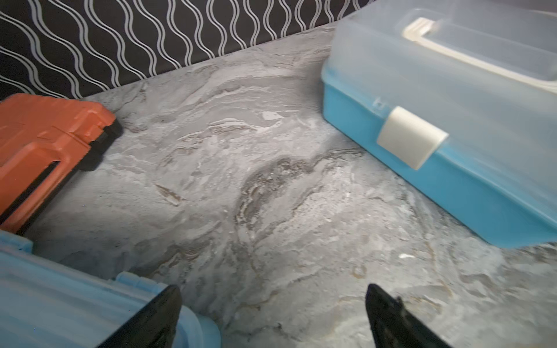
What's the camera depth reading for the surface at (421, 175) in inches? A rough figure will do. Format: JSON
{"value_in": 8}
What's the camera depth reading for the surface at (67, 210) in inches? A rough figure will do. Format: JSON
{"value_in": 10}
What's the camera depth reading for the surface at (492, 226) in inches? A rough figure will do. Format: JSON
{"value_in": 7}
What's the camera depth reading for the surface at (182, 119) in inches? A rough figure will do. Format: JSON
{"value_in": 13}
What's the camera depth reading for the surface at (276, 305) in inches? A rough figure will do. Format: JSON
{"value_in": 7}
